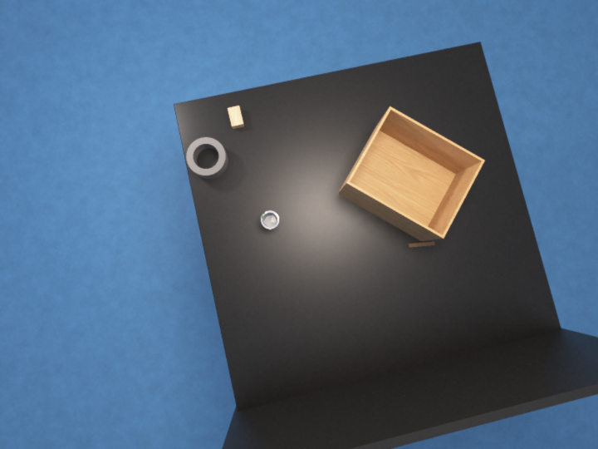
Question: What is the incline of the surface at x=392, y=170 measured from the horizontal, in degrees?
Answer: 0 deg.

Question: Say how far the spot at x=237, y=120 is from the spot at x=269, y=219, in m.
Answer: 0.317 m.

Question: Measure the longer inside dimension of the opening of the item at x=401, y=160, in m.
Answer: 0.285 m.

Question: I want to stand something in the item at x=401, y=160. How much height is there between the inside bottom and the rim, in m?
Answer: 0.157 m.

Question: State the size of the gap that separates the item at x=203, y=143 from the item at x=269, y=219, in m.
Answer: 0.183 m.

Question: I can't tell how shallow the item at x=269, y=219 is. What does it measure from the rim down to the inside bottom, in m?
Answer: 0.040 m.

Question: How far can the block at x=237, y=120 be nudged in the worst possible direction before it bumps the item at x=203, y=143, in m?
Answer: 0.065 m.

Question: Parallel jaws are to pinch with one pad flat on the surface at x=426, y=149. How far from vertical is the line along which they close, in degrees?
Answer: 90 deg.

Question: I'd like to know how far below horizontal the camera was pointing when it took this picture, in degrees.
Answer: 84 deg.

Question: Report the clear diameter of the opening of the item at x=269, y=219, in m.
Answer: 0.044 m.

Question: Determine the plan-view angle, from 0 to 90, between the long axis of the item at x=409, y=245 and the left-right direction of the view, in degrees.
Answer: 5 deg.

